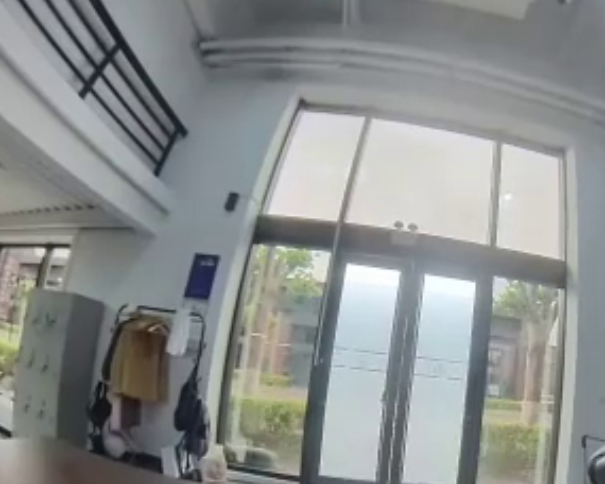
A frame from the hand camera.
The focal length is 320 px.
Taking 4.9 ft as the threshold, is point <221, 228> beyond it from the camera? Yes
Is it the case that point <181, 211> is closer to the camera than point <170, 361>? No
Work out how far point <381, 472> is from the camera's viewpoint. Report lengths in feet. 8.2
Quick one: point <349, 83> nearer the lens than point <262, 423>? No
distance from camera to point <580, 100> (feet)? 9.6
Estimate the true distance between point <381, 472> and point <170, 361>. Report lengths in feet. 7.5
